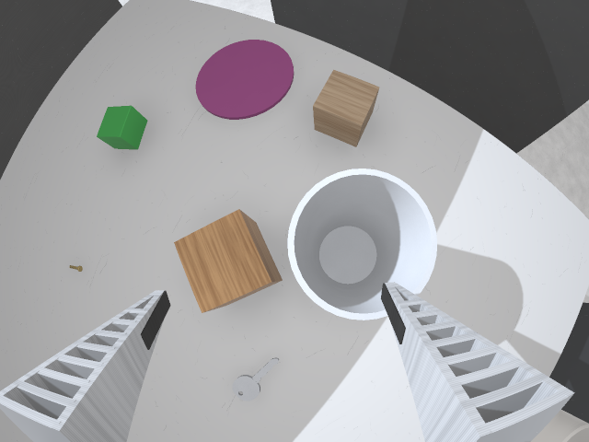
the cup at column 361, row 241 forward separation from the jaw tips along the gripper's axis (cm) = 10
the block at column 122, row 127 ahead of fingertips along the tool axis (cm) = 15
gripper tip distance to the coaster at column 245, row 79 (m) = 0.21
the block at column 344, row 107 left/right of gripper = right
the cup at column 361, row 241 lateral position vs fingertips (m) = 0.06 to the right
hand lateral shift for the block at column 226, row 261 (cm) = 3 to the left
